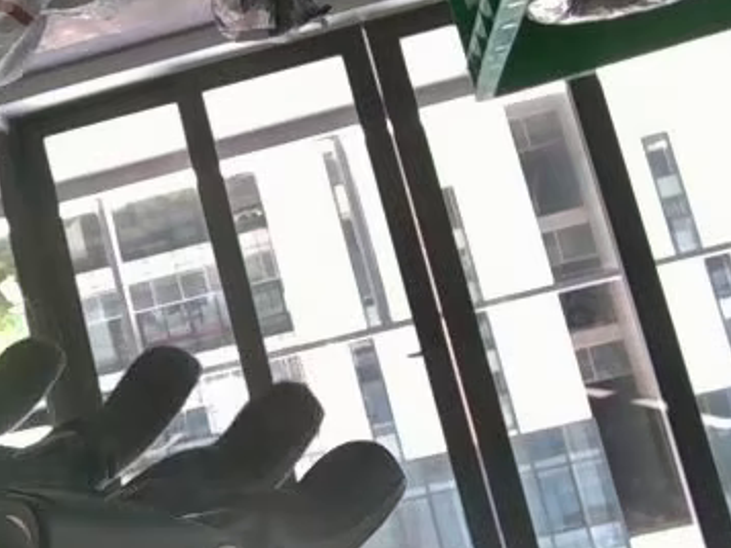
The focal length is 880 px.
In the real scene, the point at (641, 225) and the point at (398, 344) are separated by 86 centimetres, point to point.
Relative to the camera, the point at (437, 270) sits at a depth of 297 centimetres.
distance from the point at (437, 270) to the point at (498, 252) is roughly 21 centimetres
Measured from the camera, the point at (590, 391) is 295 centimetres away.
